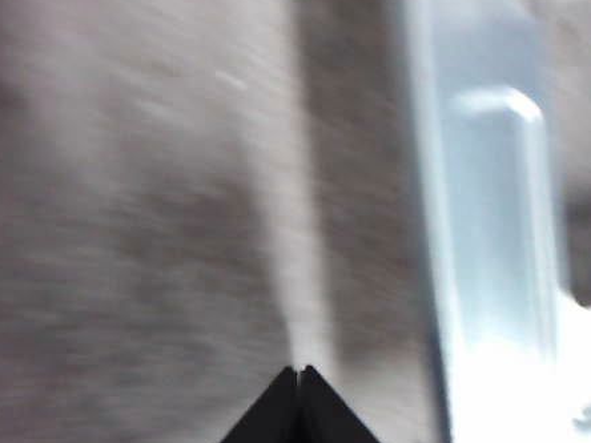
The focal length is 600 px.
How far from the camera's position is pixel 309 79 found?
13.3 centimetres

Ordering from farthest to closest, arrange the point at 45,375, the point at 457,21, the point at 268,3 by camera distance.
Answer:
1. the point at 457,21
2. the point at 268,3
3. the point at 45,375

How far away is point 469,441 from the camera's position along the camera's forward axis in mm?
132

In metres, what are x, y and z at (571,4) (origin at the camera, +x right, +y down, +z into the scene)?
(0.079, -0.062, 0.175)

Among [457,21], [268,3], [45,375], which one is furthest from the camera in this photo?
[457,21]

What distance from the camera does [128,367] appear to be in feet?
0.374

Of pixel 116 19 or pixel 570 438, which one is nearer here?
pixel 116 19

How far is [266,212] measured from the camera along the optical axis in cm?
12.8

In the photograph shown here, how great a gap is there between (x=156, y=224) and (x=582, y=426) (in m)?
0.109

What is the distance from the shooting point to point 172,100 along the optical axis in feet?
0.387

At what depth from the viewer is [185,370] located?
120mm

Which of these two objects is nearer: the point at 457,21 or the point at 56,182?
the point at 56,182

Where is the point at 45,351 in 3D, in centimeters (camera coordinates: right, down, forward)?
(-4.4, 2.3, 10.7)

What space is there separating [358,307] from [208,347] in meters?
0.038

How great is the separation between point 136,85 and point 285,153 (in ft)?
0.110

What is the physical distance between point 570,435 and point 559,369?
0.050ft

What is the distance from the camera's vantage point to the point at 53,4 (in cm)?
10.7

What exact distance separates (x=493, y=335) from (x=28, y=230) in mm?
104

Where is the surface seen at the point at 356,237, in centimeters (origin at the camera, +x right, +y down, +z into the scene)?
(1.4, 0.4, 14.0)

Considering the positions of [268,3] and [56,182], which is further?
[268,3]

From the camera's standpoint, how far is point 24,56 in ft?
0.345

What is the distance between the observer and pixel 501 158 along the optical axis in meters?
0.153

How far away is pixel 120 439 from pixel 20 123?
0.060 m
